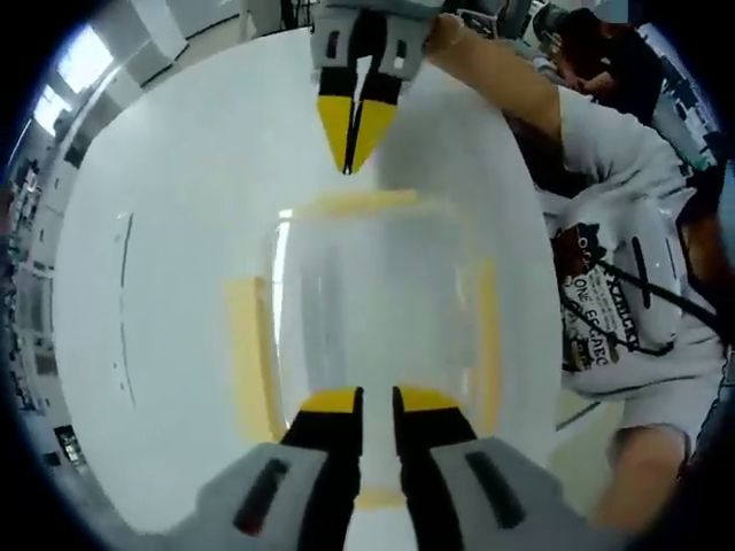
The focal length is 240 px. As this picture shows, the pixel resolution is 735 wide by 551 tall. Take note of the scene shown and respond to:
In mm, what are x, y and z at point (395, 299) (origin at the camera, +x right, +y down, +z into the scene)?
(20, 22, 210)

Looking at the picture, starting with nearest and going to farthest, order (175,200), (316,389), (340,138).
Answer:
(340,138) → (316,389) → (175,200)

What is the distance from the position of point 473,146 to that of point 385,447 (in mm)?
336

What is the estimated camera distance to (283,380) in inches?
7.73

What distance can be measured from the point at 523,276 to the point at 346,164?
0.200 meters

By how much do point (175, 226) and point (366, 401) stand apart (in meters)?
0.295

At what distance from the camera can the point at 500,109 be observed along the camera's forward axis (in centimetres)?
25.7

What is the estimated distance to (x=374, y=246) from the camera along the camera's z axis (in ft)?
0.717

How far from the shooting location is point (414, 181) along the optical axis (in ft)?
0.756

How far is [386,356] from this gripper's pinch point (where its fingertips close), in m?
0.081

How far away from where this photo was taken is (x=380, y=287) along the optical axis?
0.212 meters

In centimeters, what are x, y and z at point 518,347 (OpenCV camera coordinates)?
(14.5, 7.3, 20.3)

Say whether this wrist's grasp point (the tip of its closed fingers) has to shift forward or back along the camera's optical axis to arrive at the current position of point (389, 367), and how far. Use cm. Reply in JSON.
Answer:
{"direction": "forward", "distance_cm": 7.6}

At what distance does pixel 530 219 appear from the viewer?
0.742ft

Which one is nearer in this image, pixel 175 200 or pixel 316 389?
pixel 316 389

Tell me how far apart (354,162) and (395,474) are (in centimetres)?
27.1

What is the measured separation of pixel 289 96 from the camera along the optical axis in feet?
0.834

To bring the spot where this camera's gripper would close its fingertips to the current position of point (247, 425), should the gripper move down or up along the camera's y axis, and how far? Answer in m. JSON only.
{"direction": "down", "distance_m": 0.102}

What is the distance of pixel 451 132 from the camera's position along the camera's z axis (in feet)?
0.800

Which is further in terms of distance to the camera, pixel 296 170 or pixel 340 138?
pixel 296 170

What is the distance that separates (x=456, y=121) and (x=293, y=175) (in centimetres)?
20.9

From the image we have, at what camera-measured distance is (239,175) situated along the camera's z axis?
9.12 inches

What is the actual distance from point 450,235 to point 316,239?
126 mm

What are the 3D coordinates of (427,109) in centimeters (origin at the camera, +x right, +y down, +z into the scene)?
(6.9, -20.8, 25.0)

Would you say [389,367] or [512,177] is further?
[512,177]

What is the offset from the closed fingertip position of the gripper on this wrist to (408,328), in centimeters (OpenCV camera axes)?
(3.3, -0.3, 8.2)

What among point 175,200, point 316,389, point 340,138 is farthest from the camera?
point 175,200
